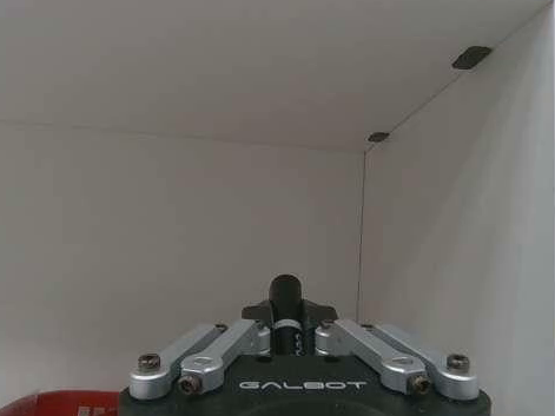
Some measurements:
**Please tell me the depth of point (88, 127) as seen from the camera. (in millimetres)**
372 millimetres

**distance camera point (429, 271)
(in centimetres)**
25.5 centimetres

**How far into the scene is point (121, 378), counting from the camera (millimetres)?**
356 millimetres

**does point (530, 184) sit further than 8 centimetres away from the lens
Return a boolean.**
True

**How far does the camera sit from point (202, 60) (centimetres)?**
24.0 centimetres

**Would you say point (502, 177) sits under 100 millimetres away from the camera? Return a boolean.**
False

